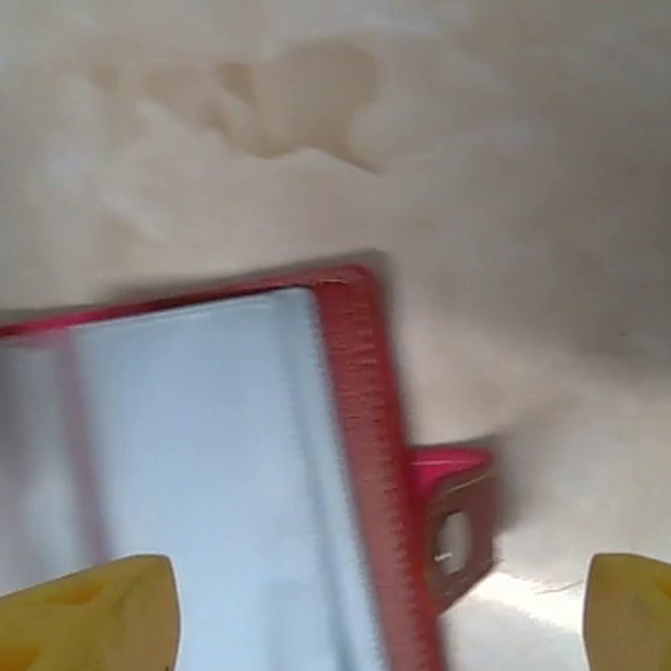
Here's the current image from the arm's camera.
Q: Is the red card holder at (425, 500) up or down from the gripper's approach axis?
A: down
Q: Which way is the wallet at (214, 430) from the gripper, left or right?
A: left
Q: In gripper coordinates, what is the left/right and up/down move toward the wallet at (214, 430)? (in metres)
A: 0.037 left; 0.028 down
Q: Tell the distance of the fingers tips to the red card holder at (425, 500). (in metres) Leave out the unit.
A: 0.065
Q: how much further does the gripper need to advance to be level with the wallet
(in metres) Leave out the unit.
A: 0.074
